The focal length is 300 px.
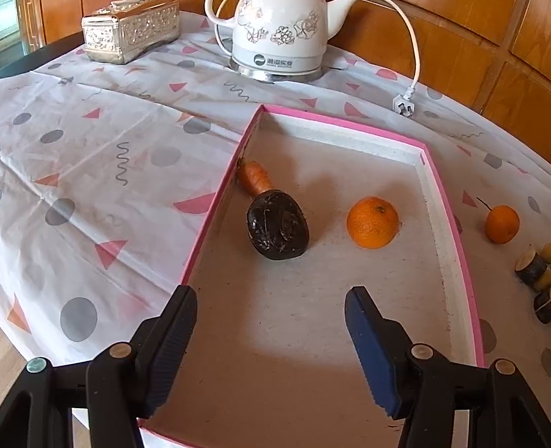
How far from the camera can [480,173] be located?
33.5cm

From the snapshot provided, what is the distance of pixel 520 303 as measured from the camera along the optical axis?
215mm

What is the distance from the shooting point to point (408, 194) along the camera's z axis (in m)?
0.28

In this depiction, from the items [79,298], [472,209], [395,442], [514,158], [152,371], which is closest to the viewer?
[152,371]

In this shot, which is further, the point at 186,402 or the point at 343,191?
the point at 343,191

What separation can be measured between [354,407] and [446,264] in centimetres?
13.4

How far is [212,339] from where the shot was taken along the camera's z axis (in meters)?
0.17

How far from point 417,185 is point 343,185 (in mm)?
86

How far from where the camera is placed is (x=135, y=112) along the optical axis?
1.038ft

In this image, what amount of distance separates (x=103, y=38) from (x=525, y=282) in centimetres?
69.4

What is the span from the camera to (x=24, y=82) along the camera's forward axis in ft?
1.21

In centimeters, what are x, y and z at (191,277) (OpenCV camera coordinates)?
(-4.8, 3.1, 16.7)

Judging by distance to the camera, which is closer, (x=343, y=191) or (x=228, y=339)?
(x=228, y=339)

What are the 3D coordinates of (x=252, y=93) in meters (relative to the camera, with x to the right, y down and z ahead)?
(-0.030, -0.171, 0.369)

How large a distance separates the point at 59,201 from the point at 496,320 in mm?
392

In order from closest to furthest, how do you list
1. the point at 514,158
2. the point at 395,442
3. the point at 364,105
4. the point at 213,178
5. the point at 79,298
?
the point at 395,442, the point at 79,298, the point at 213,178, the point at 364,105, the point at 514,158

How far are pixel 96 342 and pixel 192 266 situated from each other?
8.2cm

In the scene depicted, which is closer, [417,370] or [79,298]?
[417,370]

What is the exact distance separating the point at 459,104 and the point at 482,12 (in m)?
0.17

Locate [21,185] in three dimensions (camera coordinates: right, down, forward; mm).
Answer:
(-249, -34, 218)

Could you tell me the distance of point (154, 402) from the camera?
6.3cm

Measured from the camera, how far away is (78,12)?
664mm

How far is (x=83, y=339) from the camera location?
154 millimetres
